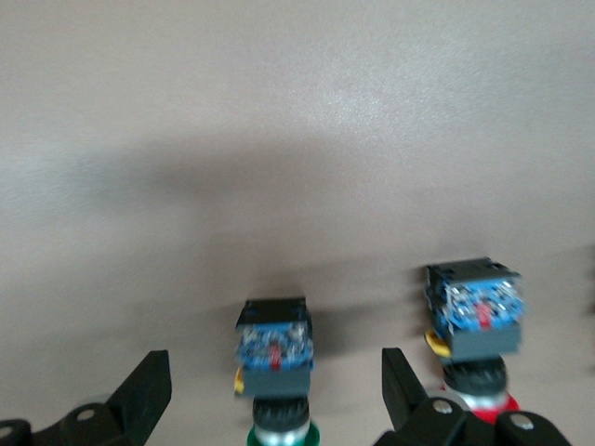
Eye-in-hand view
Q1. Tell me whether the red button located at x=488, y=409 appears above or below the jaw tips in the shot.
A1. Below

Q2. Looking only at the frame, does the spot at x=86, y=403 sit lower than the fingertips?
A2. Yes

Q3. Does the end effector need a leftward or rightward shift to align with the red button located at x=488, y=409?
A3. Right

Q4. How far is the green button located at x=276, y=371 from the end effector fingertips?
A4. Approximately 0.3 inches

